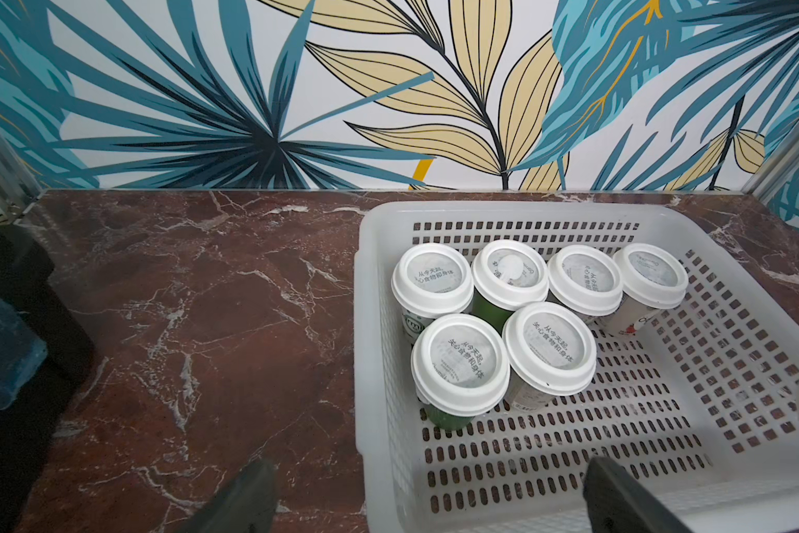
Input: How much space is there between your fingertips and the pale grey-white perforated plastic basket at (684, 406)?
A) 145.6 inches
B) 30.6 inches
C) 14.0 inches
D) 66.7 inches
Output: C) 14.0 inches
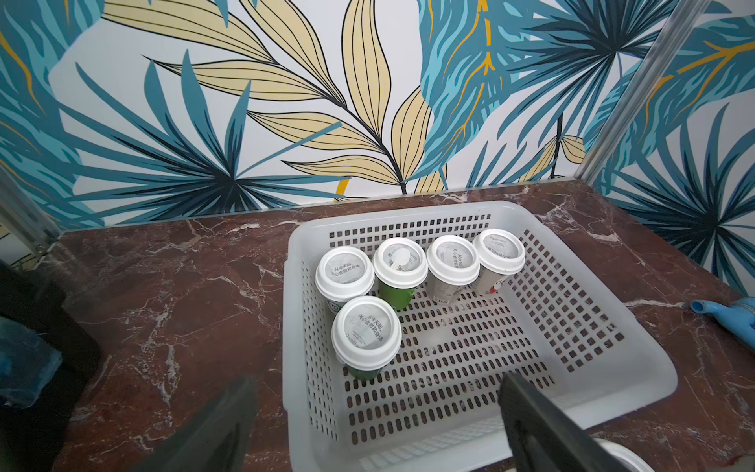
Input: How much space is there between your fingertips and the pale grey-white perforated plastic basket at (554, 330)?
A) 13.7 inches
B) 51.6 inches
C) 26.6 inches
Output: A) 13.7 inches
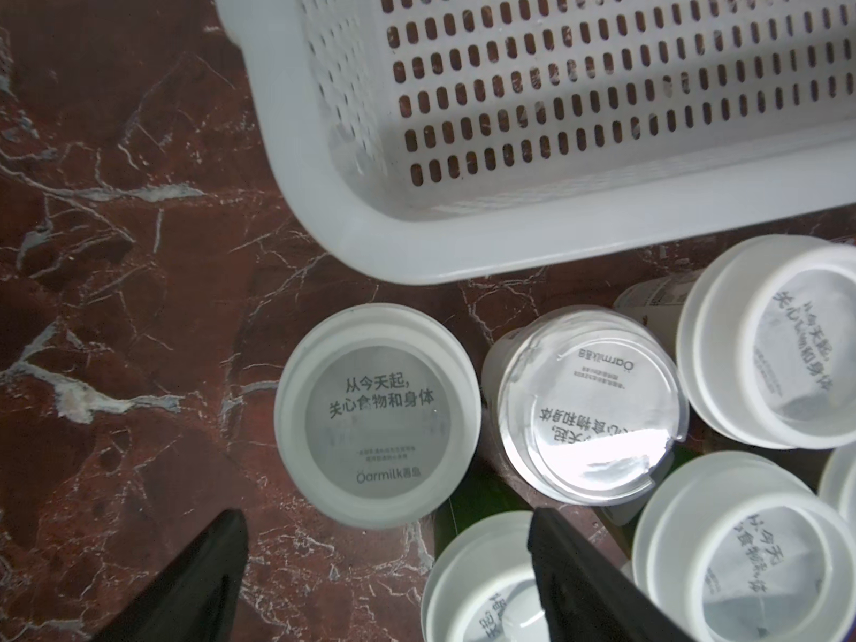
Input: How much space is there between your fingertips and the small round white-lidded yogurt cup at (379, 399)?
A) 1.1 inches
B) 2.3 inches
C) 1.6 inches
Output: C) 1.6 inches
